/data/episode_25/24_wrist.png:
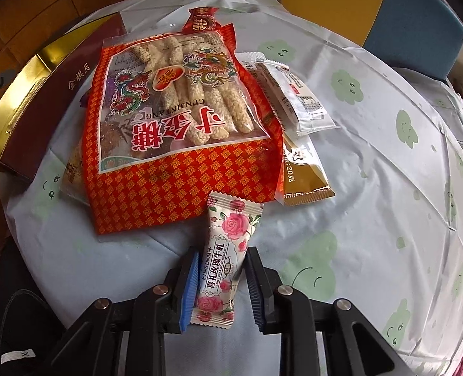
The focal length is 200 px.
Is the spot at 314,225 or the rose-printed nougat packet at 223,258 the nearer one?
rose-printed nougat packet at 223,258
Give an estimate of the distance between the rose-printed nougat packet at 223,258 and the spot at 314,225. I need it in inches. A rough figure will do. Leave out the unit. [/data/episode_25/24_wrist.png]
3
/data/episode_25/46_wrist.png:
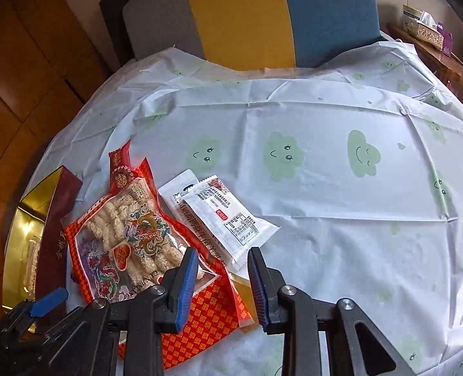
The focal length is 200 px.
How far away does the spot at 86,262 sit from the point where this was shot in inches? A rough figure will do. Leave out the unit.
6
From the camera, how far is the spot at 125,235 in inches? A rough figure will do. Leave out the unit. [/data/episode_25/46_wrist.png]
6
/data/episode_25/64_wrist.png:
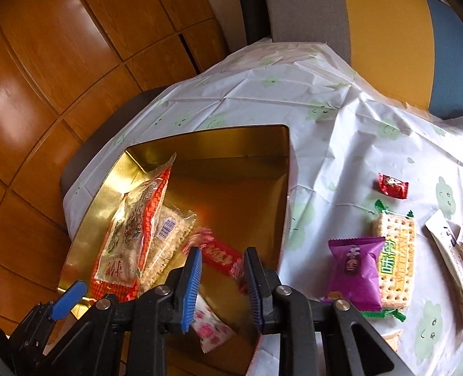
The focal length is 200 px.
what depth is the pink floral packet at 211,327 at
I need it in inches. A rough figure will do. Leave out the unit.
5
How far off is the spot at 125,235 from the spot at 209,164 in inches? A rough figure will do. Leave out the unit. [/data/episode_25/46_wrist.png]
5
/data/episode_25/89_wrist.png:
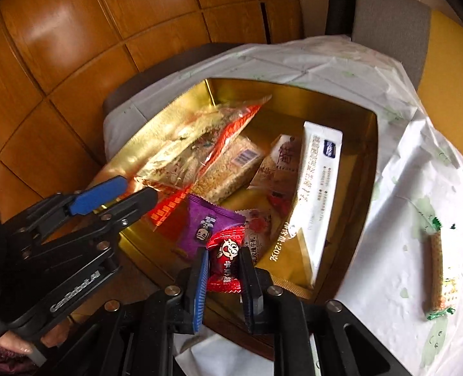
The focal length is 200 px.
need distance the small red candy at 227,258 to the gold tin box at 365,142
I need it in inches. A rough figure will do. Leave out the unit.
9
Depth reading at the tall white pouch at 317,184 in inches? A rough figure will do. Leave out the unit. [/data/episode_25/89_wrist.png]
6
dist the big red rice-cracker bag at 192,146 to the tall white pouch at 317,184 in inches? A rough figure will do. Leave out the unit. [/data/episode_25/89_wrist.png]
6
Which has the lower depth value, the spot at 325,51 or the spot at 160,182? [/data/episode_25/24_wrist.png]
spot at 160,182
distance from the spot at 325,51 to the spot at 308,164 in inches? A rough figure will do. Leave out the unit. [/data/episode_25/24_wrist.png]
8
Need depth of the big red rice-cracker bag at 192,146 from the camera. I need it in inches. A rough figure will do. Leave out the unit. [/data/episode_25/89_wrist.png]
9
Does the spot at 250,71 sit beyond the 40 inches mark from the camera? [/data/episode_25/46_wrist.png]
no
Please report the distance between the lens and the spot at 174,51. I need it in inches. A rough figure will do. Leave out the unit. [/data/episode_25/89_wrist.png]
29
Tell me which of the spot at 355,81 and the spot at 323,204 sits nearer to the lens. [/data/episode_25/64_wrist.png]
spot at 323,204
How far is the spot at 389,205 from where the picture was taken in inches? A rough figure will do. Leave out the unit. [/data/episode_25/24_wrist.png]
5
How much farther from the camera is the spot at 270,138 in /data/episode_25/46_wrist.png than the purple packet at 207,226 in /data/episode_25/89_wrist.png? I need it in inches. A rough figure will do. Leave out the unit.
3
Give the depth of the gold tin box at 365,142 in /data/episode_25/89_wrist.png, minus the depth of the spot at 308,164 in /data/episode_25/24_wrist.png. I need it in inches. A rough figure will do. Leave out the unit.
3
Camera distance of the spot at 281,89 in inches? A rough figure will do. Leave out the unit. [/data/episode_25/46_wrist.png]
11
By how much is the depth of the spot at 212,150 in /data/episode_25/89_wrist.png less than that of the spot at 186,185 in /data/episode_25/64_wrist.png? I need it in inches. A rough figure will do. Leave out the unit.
3
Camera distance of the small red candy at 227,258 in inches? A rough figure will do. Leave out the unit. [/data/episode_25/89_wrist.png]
4
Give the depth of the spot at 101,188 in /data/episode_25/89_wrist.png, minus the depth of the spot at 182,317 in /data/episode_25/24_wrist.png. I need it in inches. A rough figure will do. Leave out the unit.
3
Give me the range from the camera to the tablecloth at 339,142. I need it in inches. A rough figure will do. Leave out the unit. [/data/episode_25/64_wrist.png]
9
